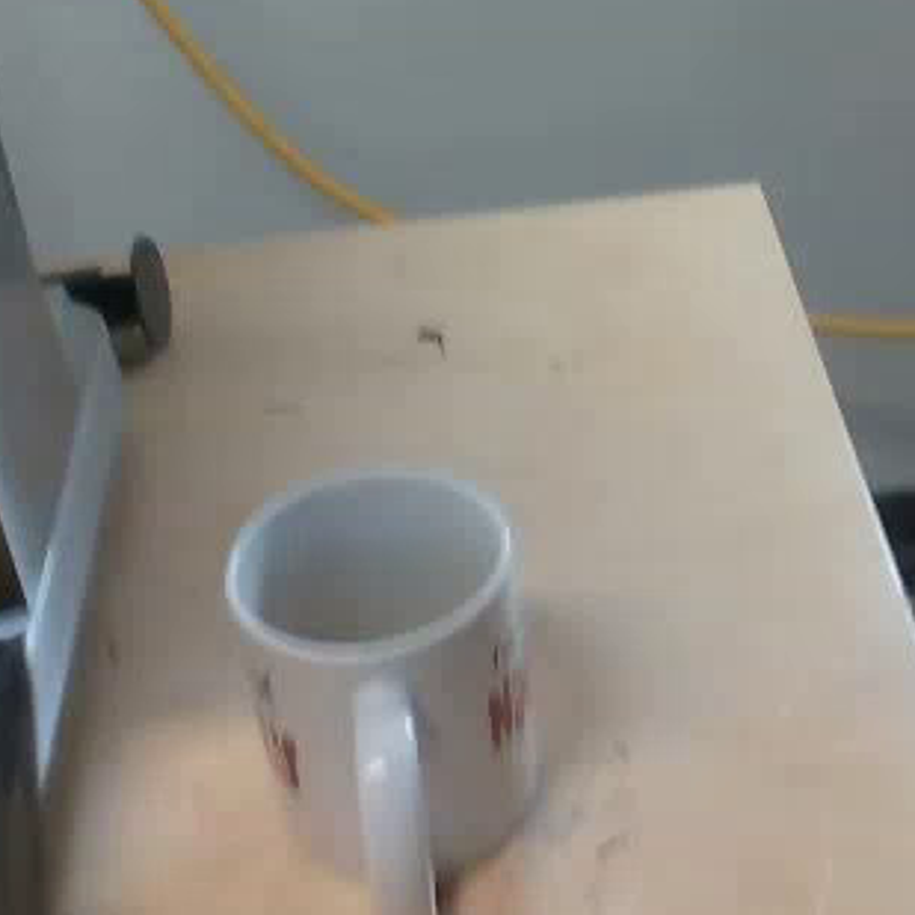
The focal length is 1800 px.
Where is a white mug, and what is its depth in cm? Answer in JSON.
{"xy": [371, 584], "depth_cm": 55.2}
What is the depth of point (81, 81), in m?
1.402
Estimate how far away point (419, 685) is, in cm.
47.9
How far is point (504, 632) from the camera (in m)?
0.501
